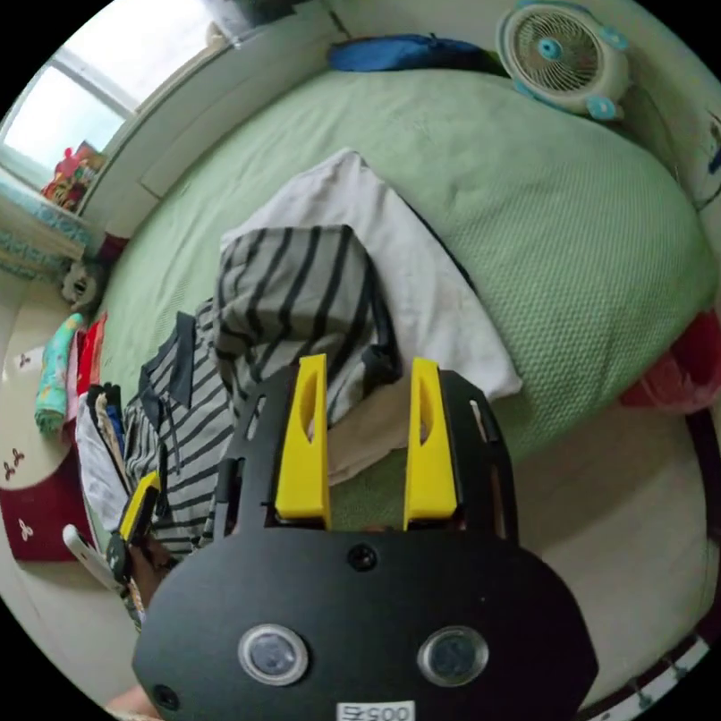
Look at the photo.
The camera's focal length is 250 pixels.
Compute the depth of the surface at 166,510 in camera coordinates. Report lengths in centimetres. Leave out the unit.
36.2
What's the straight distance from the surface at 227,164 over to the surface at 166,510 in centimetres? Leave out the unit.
100.7
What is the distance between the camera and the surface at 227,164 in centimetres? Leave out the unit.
63.6
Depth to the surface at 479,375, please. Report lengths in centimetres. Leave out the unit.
19.8
